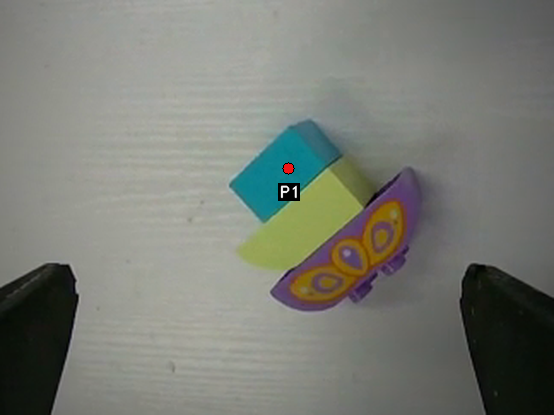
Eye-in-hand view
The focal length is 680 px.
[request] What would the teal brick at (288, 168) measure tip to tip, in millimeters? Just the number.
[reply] 40
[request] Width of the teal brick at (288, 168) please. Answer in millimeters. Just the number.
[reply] 19
